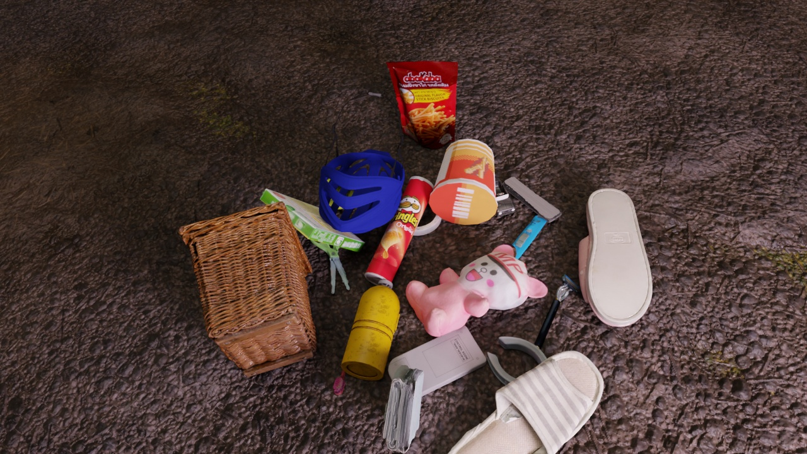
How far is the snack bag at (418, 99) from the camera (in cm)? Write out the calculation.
Opposite edges: (424, 60), (424, 147)
Actual size across the view ≈ 17.6 cm
Size in the image = 147 - 60 = 87 px
Focal length ≈ 580 px
Distance = focal length × actual size / size in the image = 580 × 17.6 / 87 = 117.3 cm
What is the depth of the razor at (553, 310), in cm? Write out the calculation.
Opposite edges: (570, 278), (540, 349)
Actual size across the view ≈ 12.8 cm
Size in the image = √((570 - 540)² + (349 - 278)²) = 77 px
Distance = focal length × actual size / size in the image = 580 × 12.8 / 77 = 96.4 cm
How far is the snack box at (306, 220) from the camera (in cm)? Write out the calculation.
Opposite edges: (266, 189), (349, 250)
Actual size across the view ≈ 18.5 cm
Size in the image = √((349 - 266)² + (250 - 189)²) = 103 px
Distance = focal length × actual size / size in the image = 580 × 18.5 / 103 = 104.2 cm
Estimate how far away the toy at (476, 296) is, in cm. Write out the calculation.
Opposite edges: (414, 311), (526, 269)
Actual size across the view ≈ 20.1 cm
Size in the image = √((526 - 414)² + (311 - 269)²) = 120 px
Distance = focal length × actual size / size in the image = 580 × 20.1 / 120 = 97.2 cm
